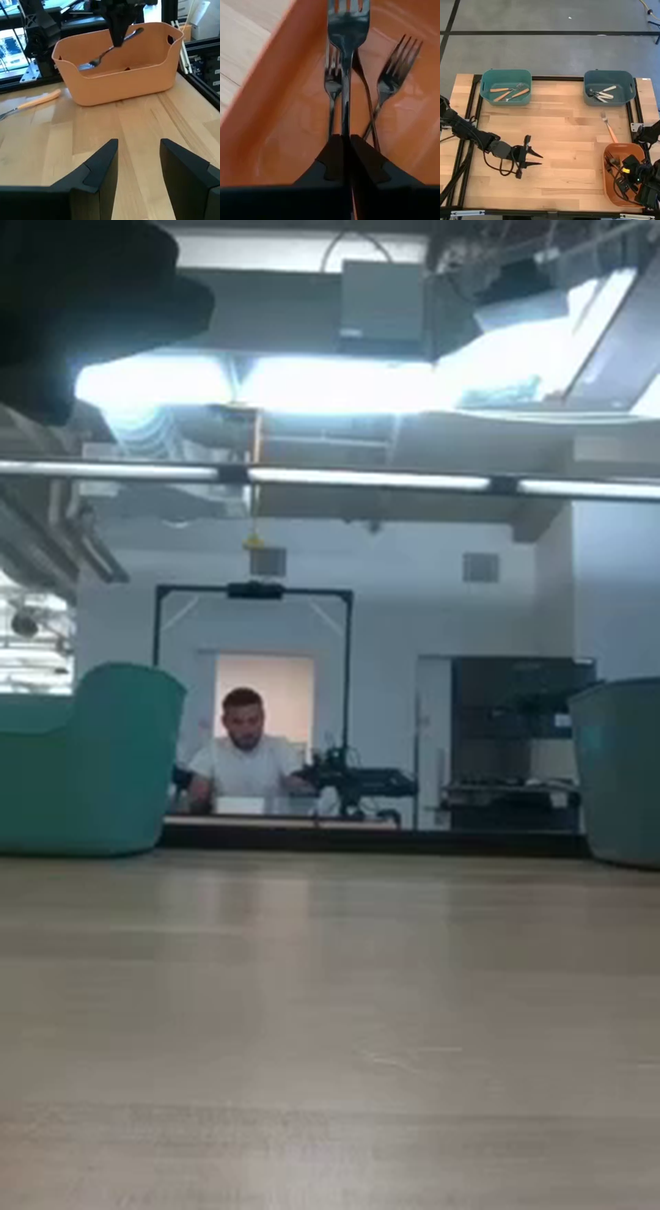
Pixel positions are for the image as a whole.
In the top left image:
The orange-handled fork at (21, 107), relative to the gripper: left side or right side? left
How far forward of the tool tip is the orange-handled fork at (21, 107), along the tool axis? 35.3 cm
